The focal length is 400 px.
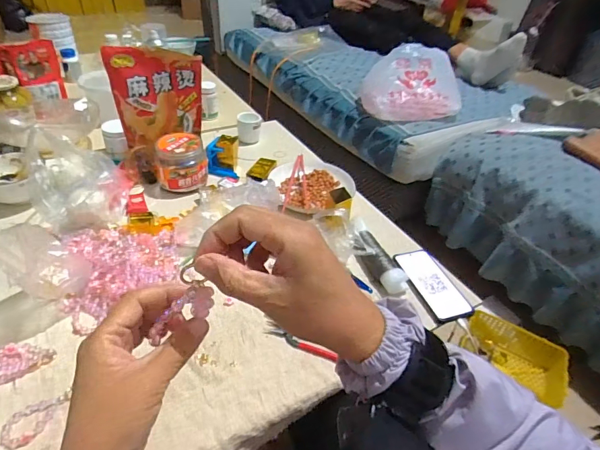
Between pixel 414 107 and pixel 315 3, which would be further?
pixel 315 3

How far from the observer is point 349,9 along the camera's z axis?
199.5 centimetres

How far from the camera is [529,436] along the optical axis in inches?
11.17

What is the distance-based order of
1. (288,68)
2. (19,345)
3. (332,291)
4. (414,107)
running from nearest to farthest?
(332,291)
(19,345)
(414,107)
(288,68)

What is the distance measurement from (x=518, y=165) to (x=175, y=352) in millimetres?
1168

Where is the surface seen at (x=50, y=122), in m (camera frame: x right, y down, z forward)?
(-0.628, -0.258, 0.994)

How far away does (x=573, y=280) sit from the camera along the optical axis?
1039 mm

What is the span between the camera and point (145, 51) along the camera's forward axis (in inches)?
31.38

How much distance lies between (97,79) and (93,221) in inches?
17.86

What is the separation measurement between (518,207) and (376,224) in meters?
0.551

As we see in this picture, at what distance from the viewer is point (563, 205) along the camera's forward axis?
1022 mm

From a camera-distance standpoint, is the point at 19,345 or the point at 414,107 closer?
the point at 19,345

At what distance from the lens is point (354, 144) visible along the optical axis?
4.790ft

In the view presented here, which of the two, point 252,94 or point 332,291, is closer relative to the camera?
point 332,291

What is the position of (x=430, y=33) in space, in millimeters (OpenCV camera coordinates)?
(576, -845, 1742)

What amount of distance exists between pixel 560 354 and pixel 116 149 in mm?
1287

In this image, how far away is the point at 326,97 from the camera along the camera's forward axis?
1.566 m

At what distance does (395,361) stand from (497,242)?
1.073 meters

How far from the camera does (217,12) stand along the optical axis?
2178 mm

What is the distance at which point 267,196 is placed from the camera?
0.766 metres

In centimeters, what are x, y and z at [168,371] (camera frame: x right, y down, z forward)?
(-9.2, 10.2, 27.5)

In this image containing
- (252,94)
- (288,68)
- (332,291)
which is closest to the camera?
(332,291)

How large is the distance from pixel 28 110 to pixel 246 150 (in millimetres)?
537
